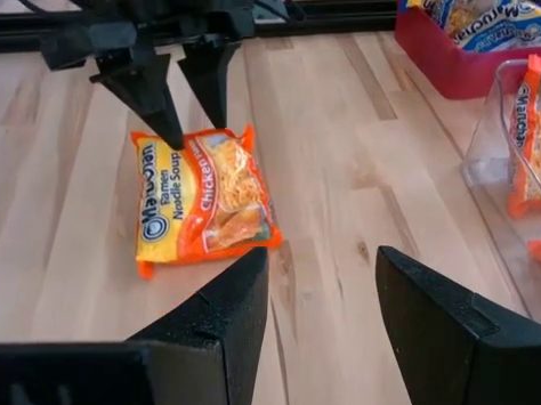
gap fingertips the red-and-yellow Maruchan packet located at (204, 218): 21 cm
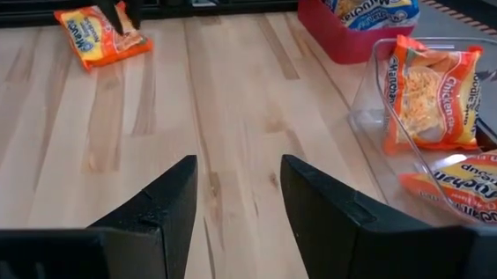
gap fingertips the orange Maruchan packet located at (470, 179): 29 cm
